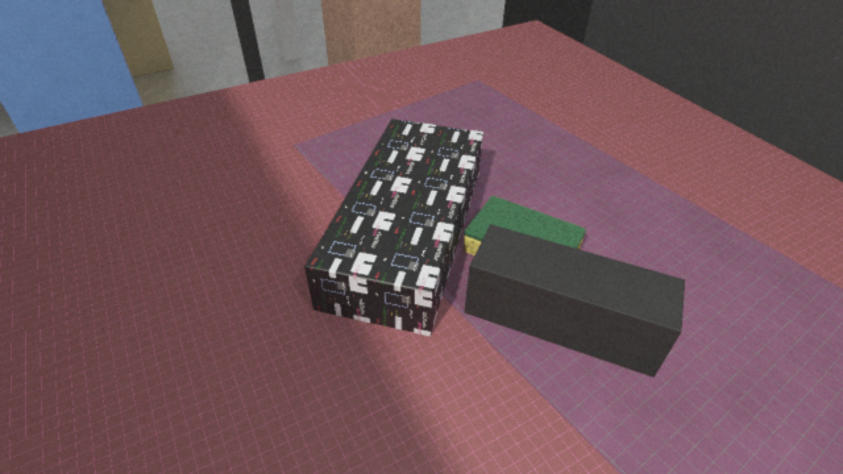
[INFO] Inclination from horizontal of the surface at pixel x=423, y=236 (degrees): 0 deg
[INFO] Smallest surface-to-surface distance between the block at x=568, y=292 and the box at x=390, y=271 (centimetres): 2 centimetres
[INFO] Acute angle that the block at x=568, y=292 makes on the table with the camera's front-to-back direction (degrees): 67 deg
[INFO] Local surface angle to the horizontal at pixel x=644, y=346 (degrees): 90 deg
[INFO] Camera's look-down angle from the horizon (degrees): 43 deg
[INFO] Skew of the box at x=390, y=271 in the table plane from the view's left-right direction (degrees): 75 deg
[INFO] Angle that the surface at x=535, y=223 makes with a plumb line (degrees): 90 deg
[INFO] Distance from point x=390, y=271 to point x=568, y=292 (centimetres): 13 centimetres
